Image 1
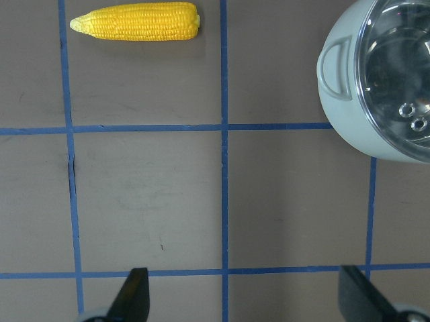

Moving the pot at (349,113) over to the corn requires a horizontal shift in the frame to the left.
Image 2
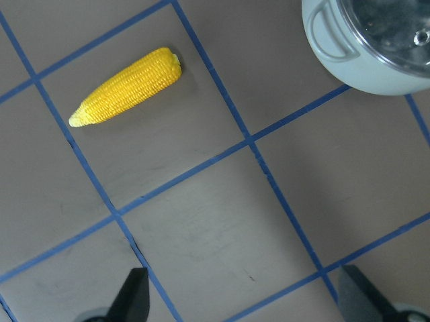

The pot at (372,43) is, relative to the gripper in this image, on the right.
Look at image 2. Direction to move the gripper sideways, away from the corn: right.
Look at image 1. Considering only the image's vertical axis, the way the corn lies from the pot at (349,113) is up.
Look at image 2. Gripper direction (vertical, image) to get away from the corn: down.
